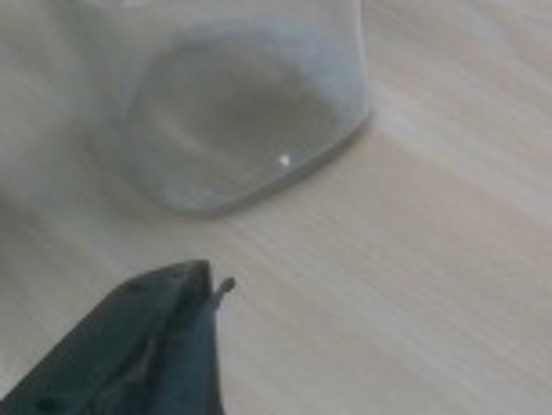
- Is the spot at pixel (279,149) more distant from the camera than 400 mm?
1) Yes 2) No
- 2)
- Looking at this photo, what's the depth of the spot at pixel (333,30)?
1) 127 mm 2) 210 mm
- 2)
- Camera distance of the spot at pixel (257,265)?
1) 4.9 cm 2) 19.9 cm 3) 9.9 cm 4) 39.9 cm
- 2)
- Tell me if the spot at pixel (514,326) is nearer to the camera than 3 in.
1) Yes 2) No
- 2)
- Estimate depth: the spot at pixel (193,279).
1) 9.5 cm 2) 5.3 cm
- 1)
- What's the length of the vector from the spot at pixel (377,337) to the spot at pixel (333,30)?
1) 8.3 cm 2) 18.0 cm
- 1)
